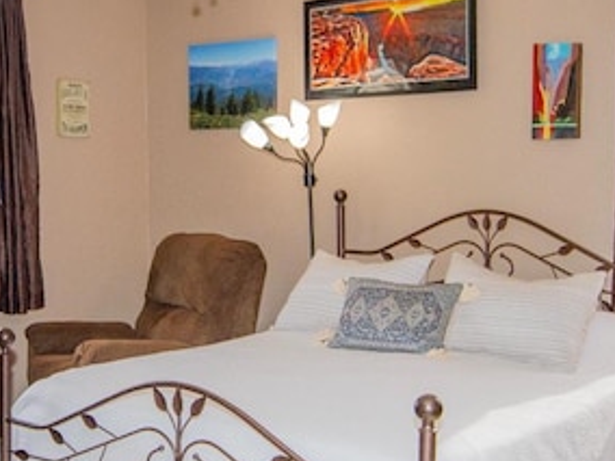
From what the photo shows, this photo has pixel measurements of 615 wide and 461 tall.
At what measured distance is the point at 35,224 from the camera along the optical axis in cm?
526

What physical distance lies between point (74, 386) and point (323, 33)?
258 centimetres

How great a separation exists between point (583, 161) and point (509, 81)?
50 cm

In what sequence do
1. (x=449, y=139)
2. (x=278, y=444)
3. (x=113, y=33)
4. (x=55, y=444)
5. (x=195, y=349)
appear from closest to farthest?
1. (x=278, y=444)
2. (x=55, y=444)
3. (x=195, y=349)
4. (x=449, y=139)
5. (x=113, y=33)

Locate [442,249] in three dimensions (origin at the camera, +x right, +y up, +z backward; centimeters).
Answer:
(63, -9, -501)

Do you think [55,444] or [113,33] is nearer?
[55,444]

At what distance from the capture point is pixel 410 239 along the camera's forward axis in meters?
5.08

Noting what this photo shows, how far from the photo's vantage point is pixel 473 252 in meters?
4.92

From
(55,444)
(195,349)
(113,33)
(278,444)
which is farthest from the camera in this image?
(113,33)

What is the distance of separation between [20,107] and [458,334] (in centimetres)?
249

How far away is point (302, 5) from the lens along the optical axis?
5413 mm

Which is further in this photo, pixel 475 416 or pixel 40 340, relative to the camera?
pixel 40 340

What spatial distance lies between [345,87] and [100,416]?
2.57m

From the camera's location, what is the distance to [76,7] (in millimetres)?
5625

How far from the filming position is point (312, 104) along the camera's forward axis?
5427 millimetres

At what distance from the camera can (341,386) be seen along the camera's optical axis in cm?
345

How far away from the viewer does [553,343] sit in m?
3.89

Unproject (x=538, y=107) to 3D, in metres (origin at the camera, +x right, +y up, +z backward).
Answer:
(1.01, 0.54, -4.70)

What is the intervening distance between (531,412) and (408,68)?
7.50 feet

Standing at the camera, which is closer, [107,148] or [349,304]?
[349,304]

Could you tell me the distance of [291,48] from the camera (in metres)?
5.48

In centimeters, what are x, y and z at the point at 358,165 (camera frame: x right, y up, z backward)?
(25, 32, -527)

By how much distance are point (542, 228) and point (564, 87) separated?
618 mm
